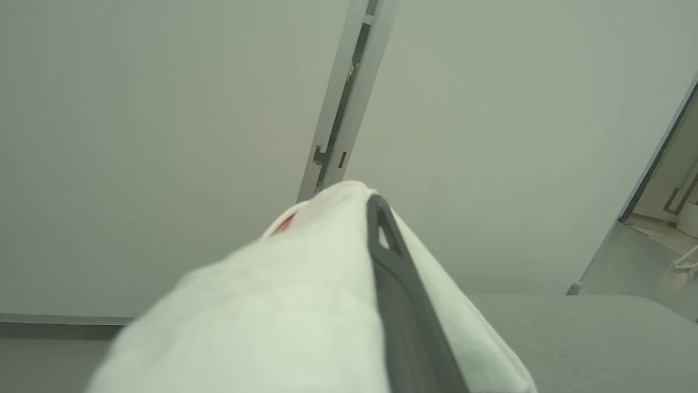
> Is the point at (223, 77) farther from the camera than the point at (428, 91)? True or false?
False.
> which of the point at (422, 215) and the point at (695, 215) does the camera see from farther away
The point at (695, 215).
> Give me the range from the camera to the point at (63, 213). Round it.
0.57 m.
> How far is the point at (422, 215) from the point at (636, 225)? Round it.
3.69 m.
